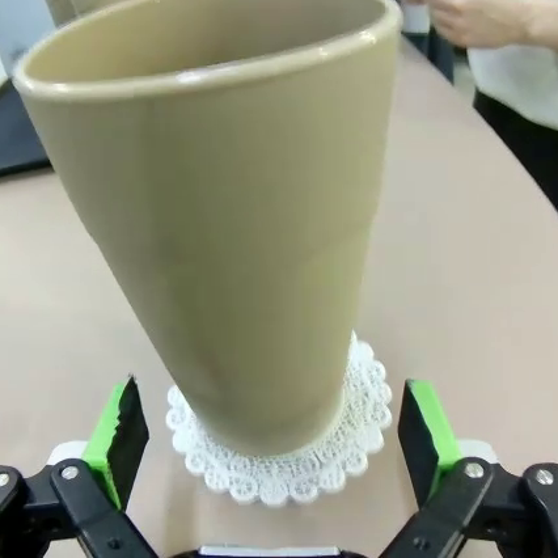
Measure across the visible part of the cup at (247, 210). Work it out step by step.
True size: about 6.9 cm
Opposite edges: (63, 185), (369, 227)
Apparent size = sqrt((369 - 63)^2 + (227 - 185)^2) = 309 px
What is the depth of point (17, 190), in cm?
36.0
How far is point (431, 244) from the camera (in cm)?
26.0
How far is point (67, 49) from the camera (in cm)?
10.8
